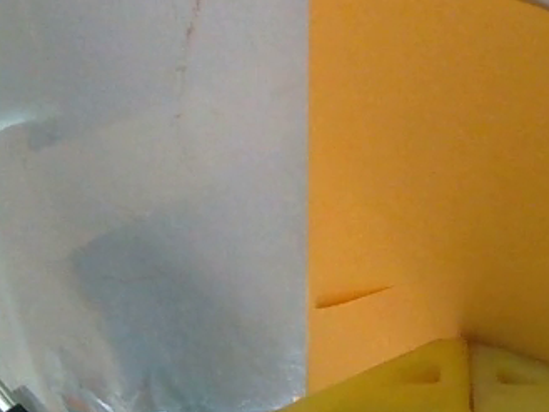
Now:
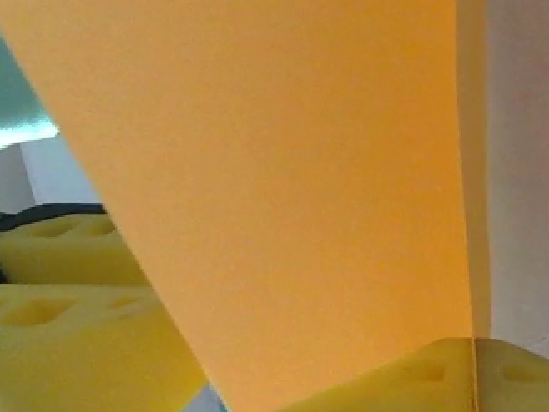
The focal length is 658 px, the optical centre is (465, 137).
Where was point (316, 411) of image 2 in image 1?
on the gripper
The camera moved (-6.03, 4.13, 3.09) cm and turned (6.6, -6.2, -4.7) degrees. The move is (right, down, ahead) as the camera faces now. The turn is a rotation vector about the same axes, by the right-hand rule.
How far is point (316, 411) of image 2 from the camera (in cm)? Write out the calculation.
Same point in image 1: it moves with the camera, so can't triangulate
Estimated depth: about 7.0 cm
